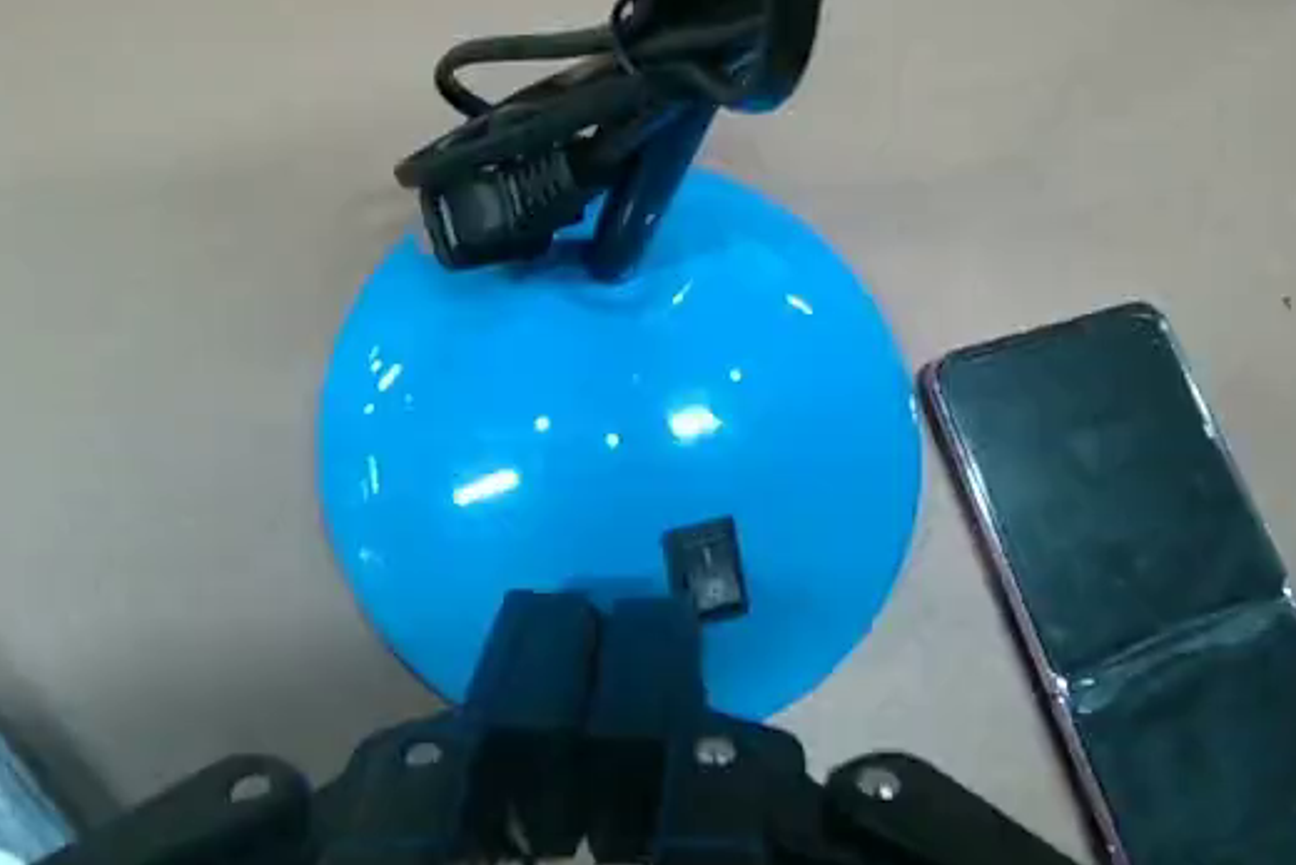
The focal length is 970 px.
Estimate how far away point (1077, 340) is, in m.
0.254
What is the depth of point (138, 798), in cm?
18.7
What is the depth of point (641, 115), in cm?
14.8
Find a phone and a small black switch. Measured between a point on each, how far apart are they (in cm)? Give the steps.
Phone: at (1180, 611), depth ≈ 23.3 cm
Small black switch: at (704, 567), depth ≈ 18.7 cm
Offset in the image plane ≈ 12.0 cm
Depth offset = 23.3 - 18.7 = 4.6 cm
Total distance = √(offset in the image plane² + depth offset²) = √(12.0² + 4.6²) = 12.9 cm
